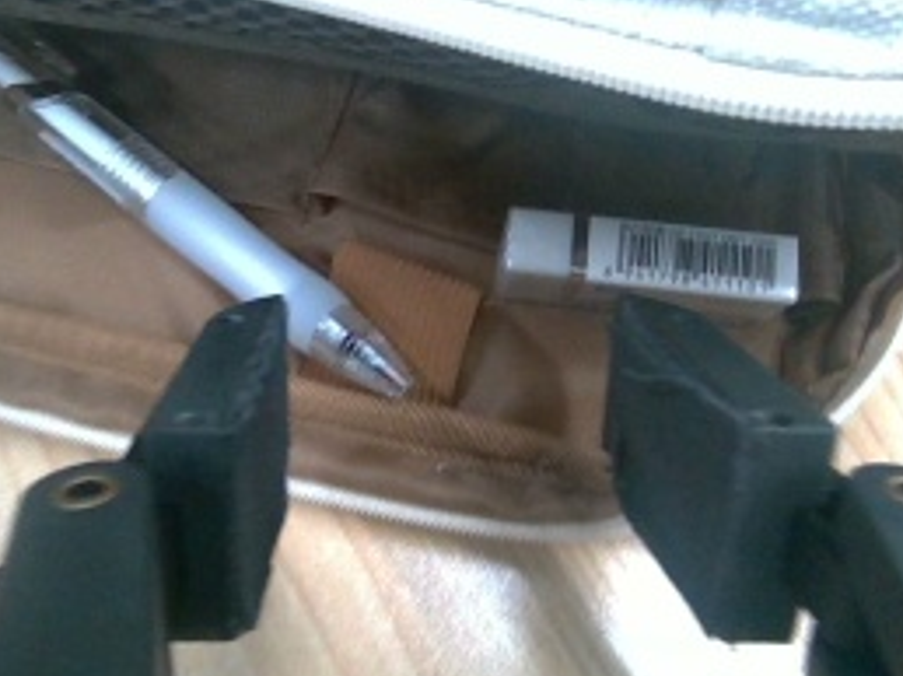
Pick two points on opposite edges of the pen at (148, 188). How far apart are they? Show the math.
Physical span ≈ 1.2 cm
Opposite edges: (129, 213), (171, 161)
Span in the image = sqrt((171 - 129)^2 + (213 - 161)^2) = 67 px
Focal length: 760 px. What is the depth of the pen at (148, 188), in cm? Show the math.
Distance = focal length * physical span / span in the image = 760 * 1.2 / 67 = 13.6 cm
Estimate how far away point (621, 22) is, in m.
0.071
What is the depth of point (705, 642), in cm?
11.2
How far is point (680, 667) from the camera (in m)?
0.111
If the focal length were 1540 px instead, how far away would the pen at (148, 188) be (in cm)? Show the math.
Distance = focal length * physical span / span in the image = 1540 * 1.2 / 67 = 27.6 cm
